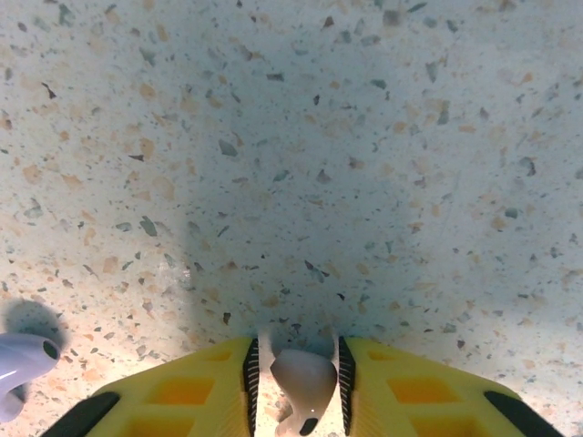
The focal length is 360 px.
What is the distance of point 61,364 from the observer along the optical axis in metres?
0.097

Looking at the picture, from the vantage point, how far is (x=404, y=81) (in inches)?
2.76

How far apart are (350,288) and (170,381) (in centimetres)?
4.4

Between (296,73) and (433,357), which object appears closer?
(296,73)

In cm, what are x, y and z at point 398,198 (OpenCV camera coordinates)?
(2.3, -0.5, 7.8)

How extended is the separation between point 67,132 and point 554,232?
109 mm

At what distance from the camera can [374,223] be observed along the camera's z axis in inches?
3.16

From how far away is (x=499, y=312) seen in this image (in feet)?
0.284

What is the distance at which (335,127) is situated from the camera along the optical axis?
0.241 feet

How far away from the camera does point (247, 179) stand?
7.8 centimetres

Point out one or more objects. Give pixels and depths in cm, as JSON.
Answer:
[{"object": "pale pink earbud", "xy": [301, 378], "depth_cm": 8.3}]

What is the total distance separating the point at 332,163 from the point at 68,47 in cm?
5.8

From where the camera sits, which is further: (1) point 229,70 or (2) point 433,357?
(2) point 433,357

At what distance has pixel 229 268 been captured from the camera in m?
0.085

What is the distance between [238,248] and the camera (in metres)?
0.084

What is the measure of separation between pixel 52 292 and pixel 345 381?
0.250ft

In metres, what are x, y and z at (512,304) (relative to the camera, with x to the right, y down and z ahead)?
(0.053, 0.020, 0.086)
